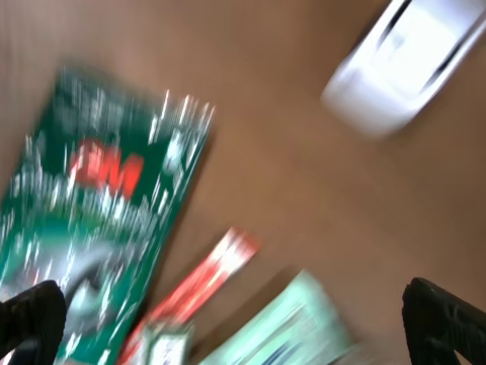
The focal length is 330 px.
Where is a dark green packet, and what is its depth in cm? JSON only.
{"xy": [83, 222], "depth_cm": 27.2}
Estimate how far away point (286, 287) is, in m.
0.322
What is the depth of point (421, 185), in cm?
37.6
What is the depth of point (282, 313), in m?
0.293
